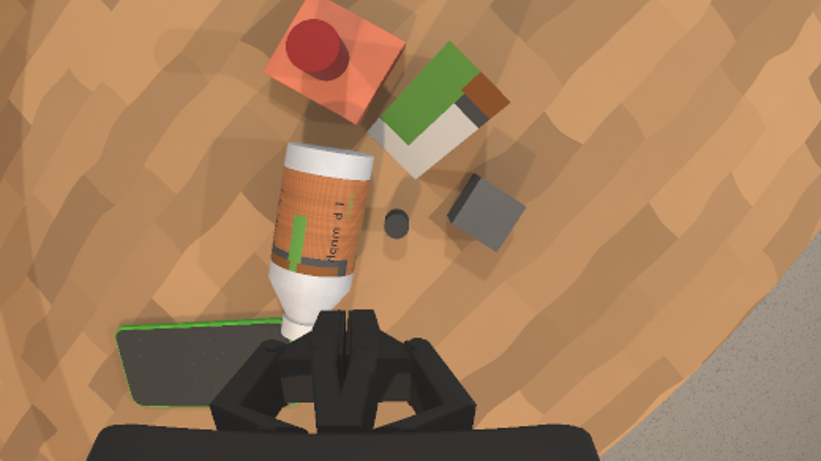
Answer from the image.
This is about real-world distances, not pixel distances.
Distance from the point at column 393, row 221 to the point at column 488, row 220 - 6.3 cm
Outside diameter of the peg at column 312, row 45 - 3.0 cm
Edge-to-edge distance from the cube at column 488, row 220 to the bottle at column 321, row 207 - 5.7 cm
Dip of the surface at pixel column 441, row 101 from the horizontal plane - 48 degrees
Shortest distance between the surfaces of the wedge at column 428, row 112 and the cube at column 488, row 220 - 2.6 cm
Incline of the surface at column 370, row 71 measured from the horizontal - 0 degrees
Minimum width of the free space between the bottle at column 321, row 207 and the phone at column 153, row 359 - 1.2 cm
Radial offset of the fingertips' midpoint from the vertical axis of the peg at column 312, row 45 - 12.0 cm
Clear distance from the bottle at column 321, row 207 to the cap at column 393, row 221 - 1.4 cm
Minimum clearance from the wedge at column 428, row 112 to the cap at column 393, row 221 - 2.4 cm
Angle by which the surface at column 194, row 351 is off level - 0 degrees
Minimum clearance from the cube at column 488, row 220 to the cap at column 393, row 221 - 2.8 cm
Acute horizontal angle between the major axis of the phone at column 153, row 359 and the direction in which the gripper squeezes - 5 degrees
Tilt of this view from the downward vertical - 11 degrees
